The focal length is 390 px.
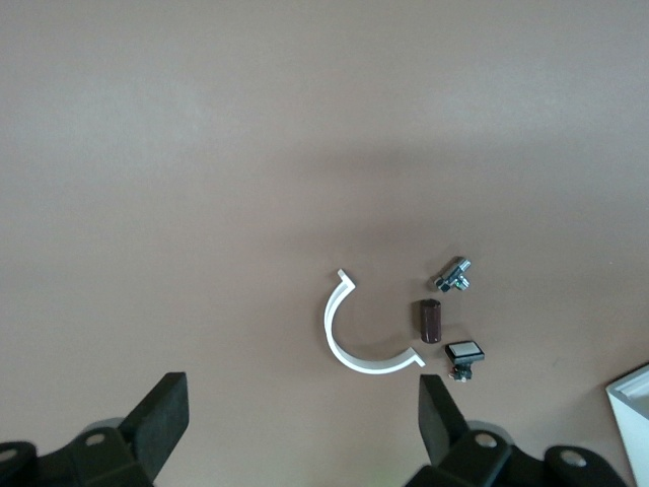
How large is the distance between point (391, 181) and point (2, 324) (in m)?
0.561

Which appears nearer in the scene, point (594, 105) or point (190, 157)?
point (190, 157)

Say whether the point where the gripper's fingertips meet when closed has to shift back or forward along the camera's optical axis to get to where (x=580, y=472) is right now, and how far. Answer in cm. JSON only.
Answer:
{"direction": "back", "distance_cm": 7.3}

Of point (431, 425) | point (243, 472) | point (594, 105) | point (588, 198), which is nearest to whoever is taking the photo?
point (431, 425)

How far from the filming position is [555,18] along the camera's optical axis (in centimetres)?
51.3

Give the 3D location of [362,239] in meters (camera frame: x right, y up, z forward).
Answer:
(0.049, 0.011, 0.559)

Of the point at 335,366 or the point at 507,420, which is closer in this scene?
the point at 335,366

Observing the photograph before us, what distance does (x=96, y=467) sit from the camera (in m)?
0.096

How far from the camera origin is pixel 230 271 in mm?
546

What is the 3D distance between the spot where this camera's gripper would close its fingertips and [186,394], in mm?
51

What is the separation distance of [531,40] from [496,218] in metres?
0.241

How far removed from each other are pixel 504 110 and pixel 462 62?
0.088m

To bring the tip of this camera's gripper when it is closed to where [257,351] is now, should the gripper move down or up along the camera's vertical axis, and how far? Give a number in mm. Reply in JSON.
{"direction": "down", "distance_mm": 92}

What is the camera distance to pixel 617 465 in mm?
740

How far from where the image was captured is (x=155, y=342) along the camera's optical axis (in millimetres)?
560

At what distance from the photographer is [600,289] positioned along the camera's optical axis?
63.4 centimetres

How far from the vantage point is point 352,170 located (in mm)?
531

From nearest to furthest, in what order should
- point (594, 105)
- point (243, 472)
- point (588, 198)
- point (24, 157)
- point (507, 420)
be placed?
point (24, 157) → point (594, 105) → point (588, 198) → point (243, 472) → point (507, 420)

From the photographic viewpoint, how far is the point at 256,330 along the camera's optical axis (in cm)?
57.4

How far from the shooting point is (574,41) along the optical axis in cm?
52.4

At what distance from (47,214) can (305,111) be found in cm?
35.5

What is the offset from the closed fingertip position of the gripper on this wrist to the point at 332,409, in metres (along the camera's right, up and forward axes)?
(0.017, -0.196, 0.462)

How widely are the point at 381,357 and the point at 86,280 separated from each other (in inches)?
17.20

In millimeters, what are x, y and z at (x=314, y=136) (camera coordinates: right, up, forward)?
(-17, 145, 514)

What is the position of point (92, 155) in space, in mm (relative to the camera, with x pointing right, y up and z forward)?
(-292, 115, 485)

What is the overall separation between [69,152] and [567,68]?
0.661 meters

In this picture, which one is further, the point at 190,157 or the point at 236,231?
the point at 236,231
